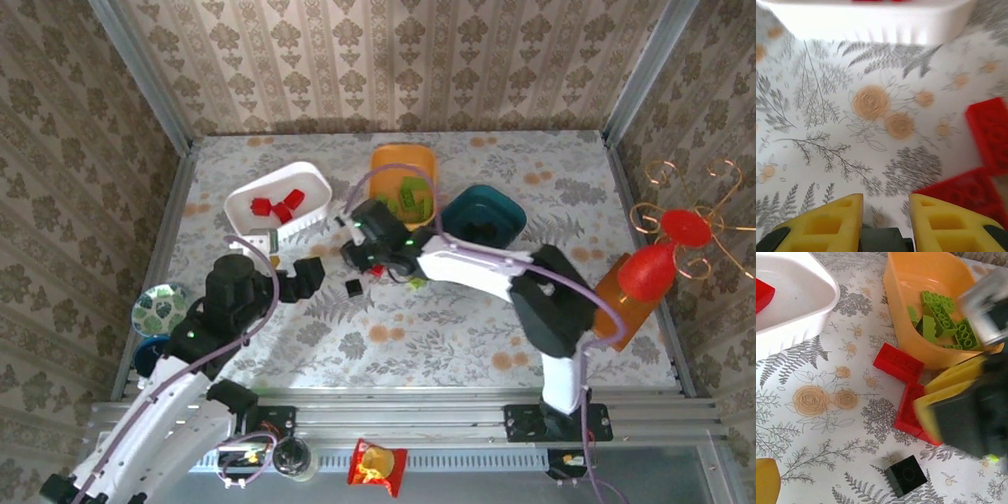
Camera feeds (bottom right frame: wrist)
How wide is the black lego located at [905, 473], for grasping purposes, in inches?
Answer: 1.4 in
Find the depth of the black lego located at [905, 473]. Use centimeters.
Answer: 28.3 cm
